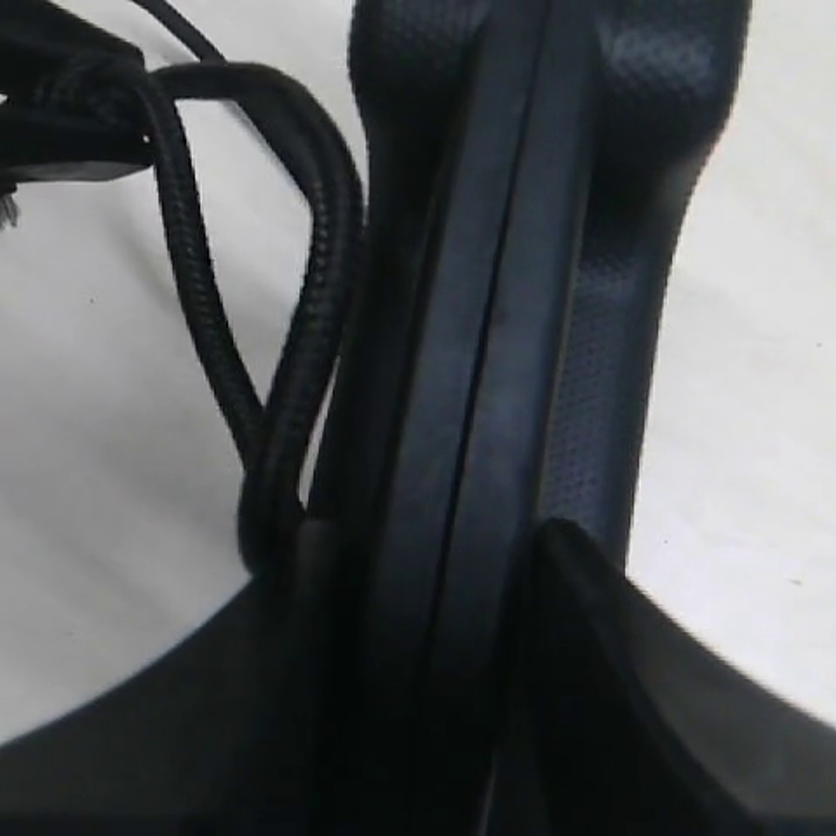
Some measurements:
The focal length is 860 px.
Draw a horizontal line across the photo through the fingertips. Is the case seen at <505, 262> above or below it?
above

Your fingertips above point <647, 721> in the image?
yes

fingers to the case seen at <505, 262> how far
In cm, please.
roughly 5.1 centimetres

